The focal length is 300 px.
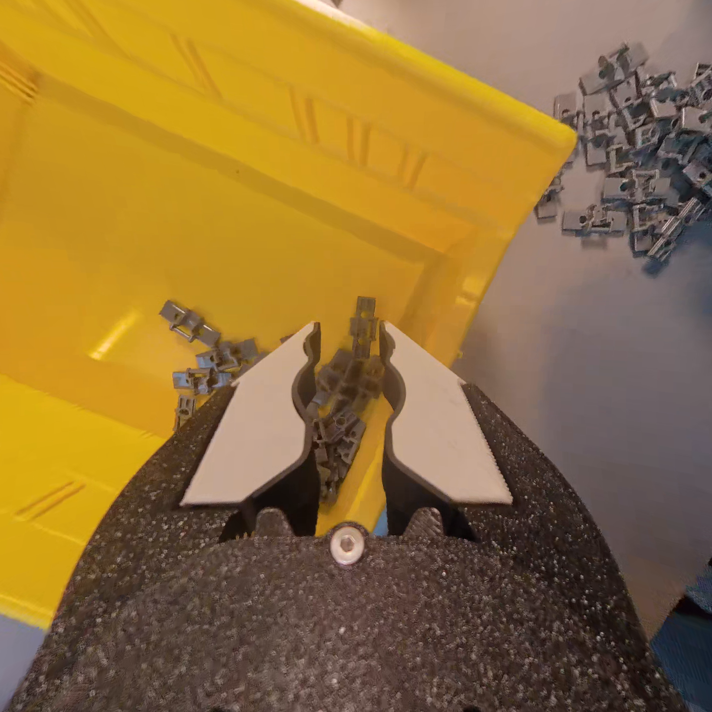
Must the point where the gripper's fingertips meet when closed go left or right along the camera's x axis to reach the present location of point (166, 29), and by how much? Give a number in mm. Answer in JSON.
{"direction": "left", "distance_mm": 68}

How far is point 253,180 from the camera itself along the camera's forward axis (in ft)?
0.592

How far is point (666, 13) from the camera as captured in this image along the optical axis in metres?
0.172

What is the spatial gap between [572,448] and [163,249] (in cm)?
29.6

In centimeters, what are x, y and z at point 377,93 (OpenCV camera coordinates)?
(0.7, -8.4, 9.6)

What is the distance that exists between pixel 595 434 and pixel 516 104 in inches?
8.12

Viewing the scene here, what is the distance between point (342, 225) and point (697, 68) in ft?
0.717

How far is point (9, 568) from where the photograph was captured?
0.364ft

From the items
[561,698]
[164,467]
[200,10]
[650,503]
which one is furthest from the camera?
[650,503]

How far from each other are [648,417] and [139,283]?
0.342 metres

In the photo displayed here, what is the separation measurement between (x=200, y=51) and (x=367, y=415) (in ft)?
0.608

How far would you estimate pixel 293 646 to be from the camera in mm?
41

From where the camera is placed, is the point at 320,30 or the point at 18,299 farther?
the point at 18,299

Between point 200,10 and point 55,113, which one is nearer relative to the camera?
point 200,10

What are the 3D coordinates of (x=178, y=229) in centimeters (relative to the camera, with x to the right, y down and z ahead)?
(-10.9, -7.8, 18.4)

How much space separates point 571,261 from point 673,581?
24.0 centimetres

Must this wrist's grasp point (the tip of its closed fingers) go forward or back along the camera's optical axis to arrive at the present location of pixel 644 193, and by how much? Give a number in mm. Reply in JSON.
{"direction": "forward", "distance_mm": 26}

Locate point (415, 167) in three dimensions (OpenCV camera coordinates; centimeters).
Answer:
(2.4, -7.6, 12.0)

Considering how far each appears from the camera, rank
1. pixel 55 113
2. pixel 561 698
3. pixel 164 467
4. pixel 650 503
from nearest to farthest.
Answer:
1. pixel 561 698
2. pixel 164 467
3. pixel 55 113
4. pixel 650 503

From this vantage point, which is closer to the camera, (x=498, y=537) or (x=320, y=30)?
(x=498, y=537)

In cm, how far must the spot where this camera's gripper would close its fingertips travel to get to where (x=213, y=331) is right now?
9.5

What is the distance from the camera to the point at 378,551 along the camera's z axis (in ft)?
0.169

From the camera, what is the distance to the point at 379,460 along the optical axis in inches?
6.11

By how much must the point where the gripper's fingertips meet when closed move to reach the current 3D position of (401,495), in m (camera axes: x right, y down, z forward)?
(0.011, 0.049, -0.078)

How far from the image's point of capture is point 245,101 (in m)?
0.125

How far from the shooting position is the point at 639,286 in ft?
0.624

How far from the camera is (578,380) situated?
0.648 feet
